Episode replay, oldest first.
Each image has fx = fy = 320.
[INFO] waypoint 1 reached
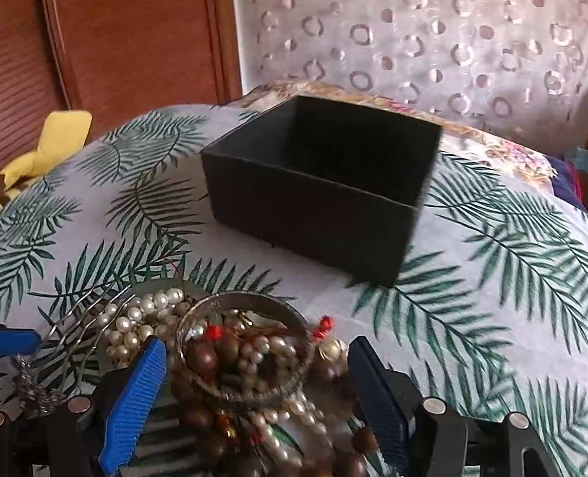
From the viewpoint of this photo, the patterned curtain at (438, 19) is 1386 mm away.
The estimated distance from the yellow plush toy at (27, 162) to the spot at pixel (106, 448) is 631 mm.
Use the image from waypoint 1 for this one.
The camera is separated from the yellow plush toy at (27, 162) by 434 mm.
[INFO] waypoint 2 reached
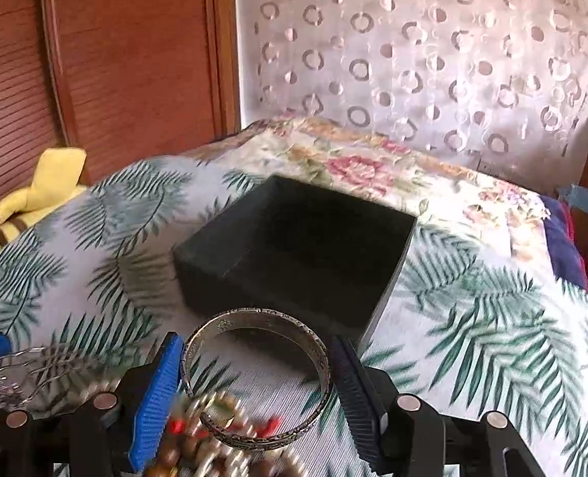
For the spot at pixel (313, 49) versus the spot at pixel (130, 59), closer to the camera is the spot at pixel (130, 59).
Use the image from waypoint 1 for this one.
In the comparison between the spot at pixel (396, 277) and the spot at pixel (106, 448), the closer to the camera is the spot at pixel (106, 448).
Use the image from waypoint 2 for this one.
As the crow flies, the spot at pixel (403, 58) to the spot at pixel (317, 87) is 630 mm.
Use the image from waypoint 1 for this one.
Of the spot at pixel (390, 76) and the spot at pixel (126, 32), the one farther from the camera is the spot at pixel (390, 76).
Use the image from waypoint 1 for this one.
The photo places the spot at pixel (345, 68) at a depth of 1861 mm.
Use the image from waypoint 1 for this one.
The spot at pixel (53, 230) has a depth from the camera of 219 mm.
